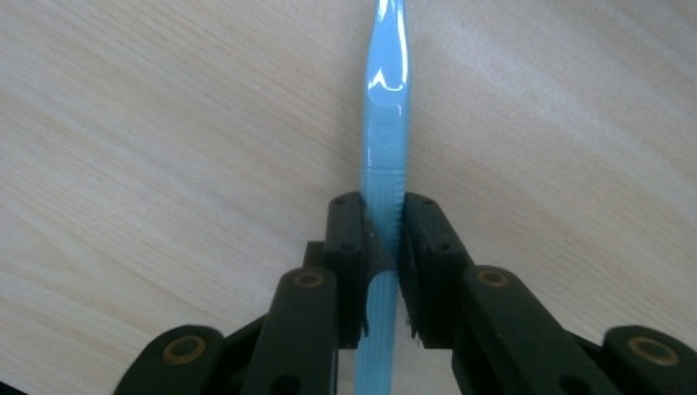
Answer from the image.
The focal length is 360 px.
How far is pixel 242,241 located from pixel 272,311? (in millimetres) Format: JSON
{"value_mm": 68}
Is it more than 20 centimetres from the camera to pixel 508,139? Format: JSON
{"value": false}
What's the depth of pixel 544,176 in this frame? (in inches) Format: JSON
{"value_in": 4.7}
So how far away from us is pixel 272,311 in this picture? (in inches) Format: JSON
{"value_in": 2.4}
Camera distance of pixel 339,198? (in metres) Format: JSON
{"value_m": 0.107}
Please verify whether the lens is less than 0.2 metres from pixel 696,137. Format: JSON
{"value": true}
